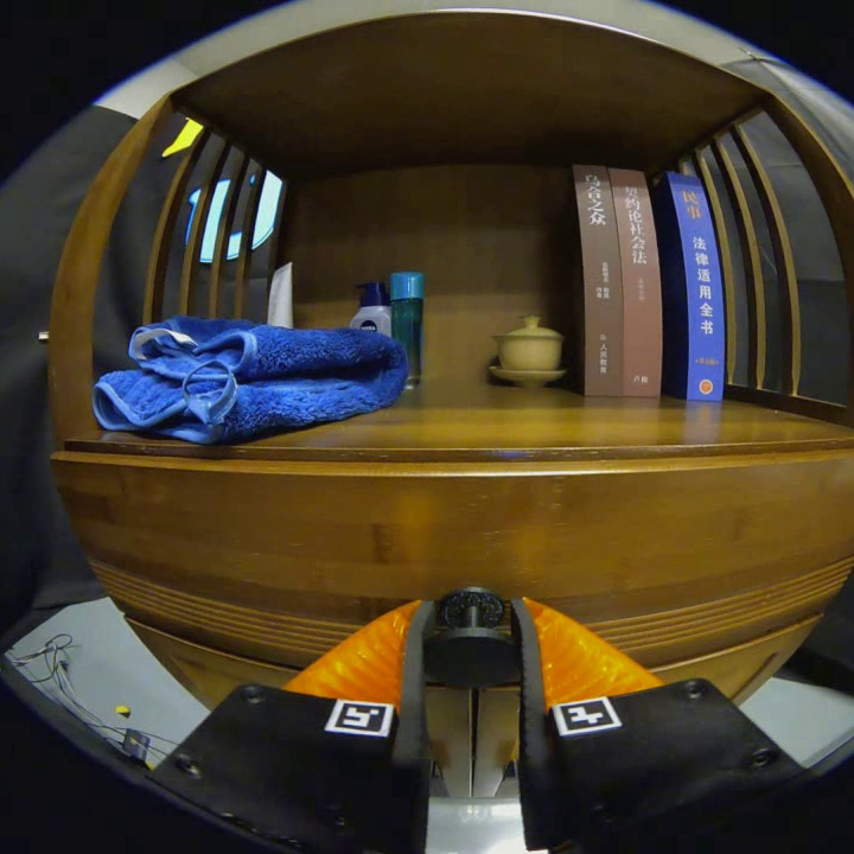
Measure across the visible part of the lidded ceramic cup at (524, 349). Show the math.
True size ≈ 6.7 cm
Endpoints: (497, 344), (560, 357)
Apparent size = √((560 - 497)² + (357 - 344)²) = 64 px
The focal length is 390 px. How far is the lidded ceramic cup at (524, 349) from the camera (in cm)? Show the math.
Distance from the camera = focal length · true size / apparent size = 390 · 6.7 / 64 = 40.8 cm
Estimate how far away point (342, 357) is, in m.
0.23
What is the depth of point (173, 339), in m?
0.19
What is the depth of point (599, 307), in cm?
30.8
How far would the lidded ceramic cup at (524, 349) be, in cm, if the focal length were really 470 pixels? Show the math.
Distance from the camera = focal length · true size / apparent size = 470 · 6.7 / 64 = 49.2 cm
